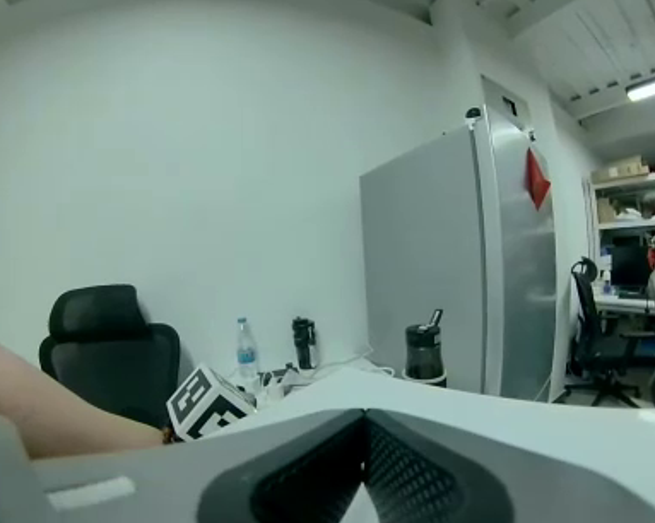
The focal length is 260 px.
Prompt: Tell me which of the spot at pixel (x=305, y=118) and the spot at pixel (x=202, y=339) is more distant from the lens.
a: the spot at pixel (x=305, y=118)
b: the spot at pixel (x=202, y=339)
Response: a

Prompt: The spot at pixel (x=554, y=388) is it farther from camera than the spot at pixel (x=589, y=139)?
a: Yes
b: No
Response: b

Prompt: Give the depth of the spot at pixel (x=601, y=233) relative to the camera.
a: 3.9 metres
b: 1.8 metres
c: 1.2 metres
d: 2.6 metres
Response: b

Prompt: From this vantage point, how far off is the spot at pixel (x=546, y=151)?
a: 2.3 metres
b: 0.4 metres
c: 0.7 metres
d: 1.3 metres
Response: d

